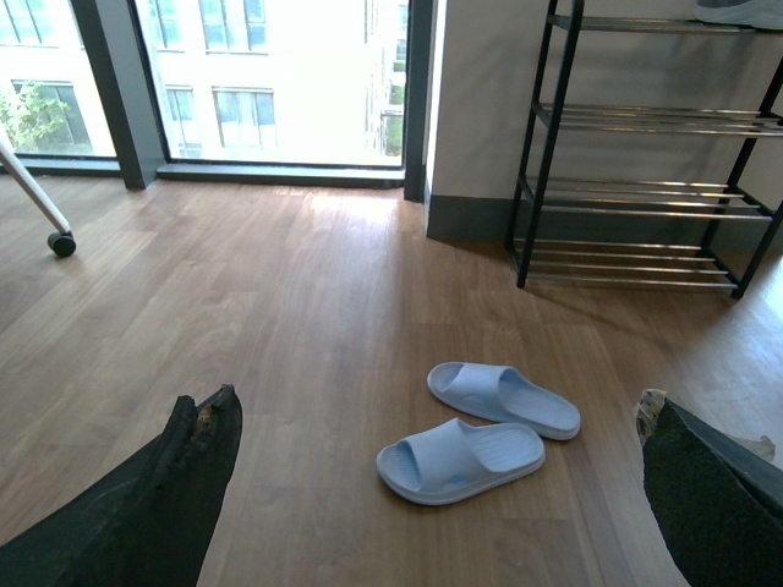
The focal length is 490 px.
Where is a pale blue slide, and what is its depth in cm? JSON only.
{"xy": [491, 391], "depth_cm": 74.4}
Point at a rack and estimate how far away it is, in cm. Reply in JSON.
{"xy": [711, 207], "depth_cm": 120.3}
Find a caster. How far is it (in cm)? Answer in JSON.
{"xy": [61, 243], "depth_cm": 120.3}
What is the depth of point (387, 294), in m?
1.069
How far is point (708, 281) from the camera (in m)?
1.130
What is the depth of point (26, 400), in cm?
79.0
